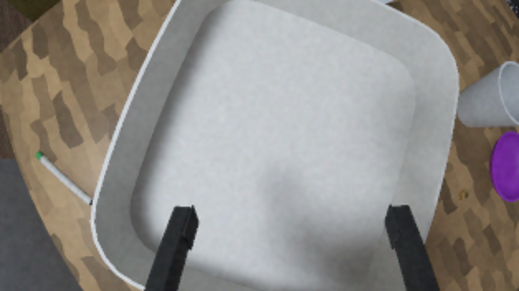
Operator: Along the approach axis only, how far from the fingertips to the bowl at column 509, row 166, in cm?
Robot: 14.9 centimetres.
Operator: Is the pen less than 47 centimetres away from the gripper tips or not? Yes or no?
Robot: Yes.
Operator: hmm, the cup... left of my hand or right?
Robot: Right.
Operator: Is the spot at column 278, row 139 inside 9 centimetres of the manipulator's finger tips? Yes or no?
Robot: No.
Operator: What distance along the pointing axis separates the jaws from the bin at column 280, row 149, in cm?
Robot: 13.0 centimetres.
